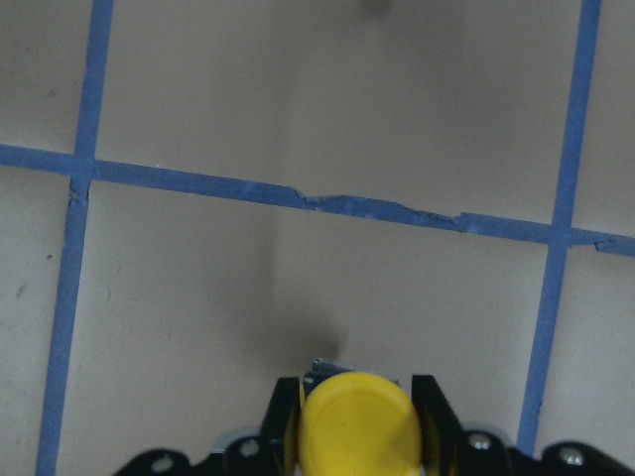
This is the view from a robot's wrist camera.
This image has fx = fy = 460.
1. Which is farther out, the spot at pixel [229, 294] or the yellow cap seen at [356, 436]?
The spot at pixel [229, 294]
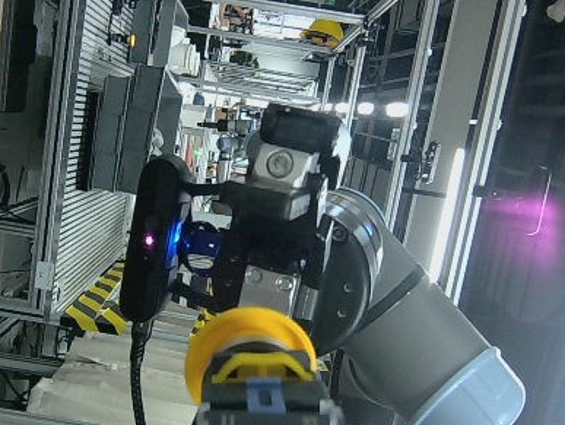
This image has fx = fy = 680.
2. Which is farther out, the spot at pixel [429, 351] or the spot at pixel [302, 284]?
The spot at pixel [429, 351]
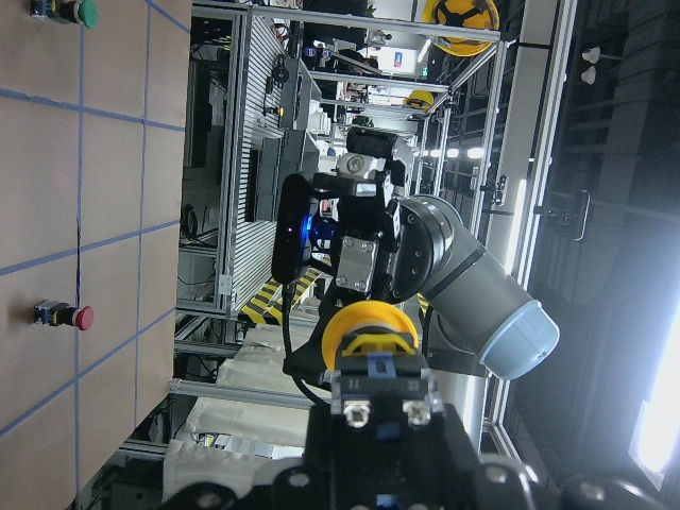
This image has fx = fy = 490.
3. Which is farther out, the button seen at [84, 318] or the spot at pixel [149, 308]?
The spot at pixel [149, 308]
